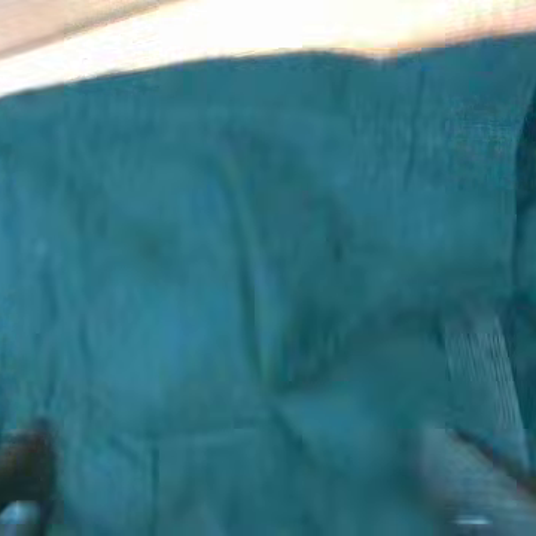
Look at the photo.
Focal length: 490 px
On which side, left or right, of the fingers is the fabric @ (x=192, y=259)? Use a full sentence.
Aligning the TCP with the fabric @ (x=192, y=259) requires a shift to the left.
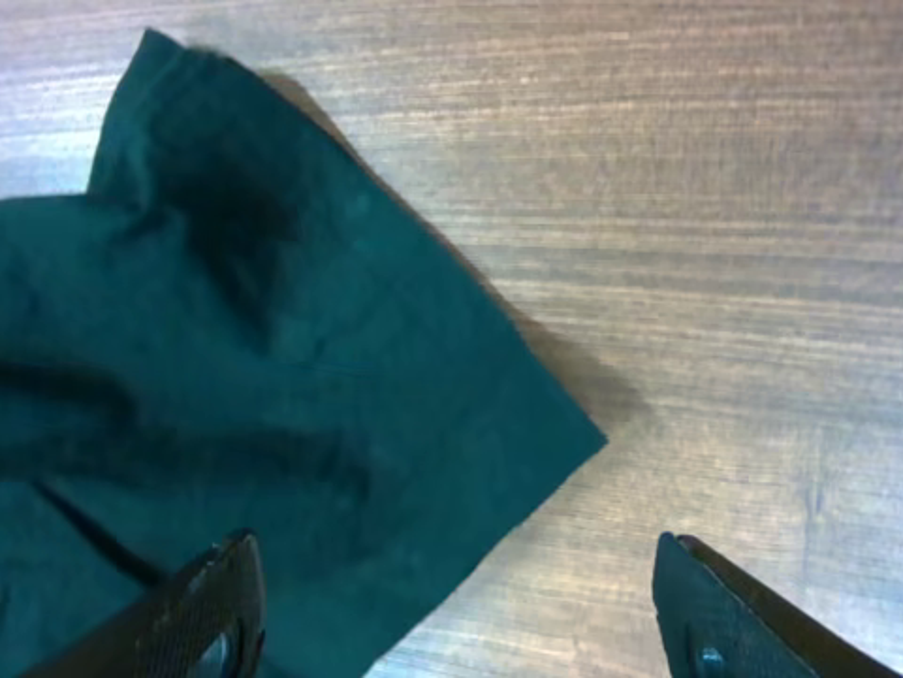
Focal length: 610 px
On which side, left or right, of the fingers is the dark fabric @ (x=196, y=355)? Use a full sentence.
Aligning the TCP with the dark fabric @ (x=196, y=355) requires a shift to the left.
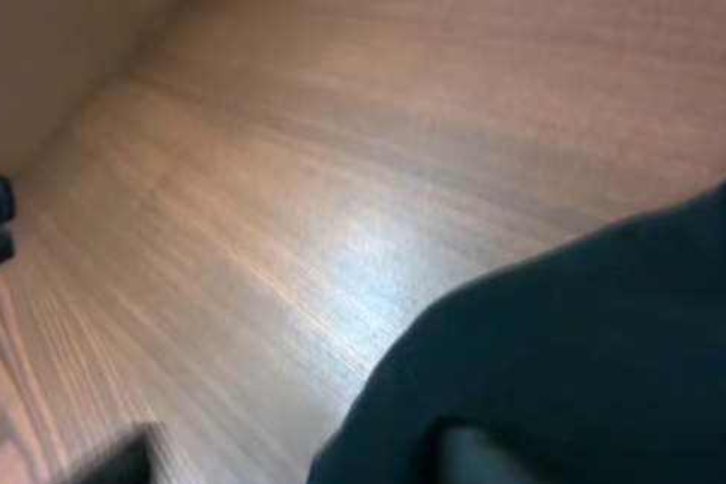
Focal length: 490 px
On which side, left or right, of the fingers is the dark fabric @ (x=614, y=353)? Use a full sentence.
Aligning the TCP with the dark fabric @ (x=614, y=353) requires a shift to the right.
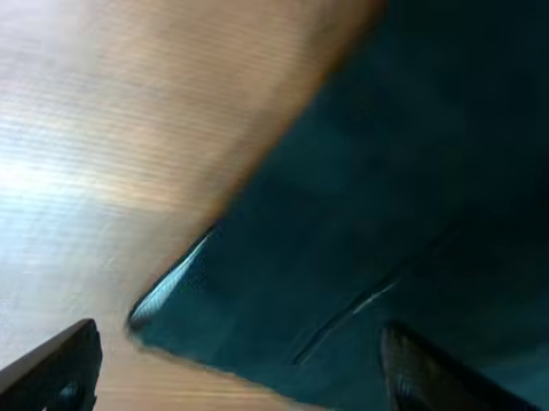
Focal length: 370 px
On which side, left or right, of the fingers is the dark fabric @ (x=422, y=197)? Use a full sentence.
Aligning the TCP with the dark fabric @ (x=422, y=197) requires a shift to the right.
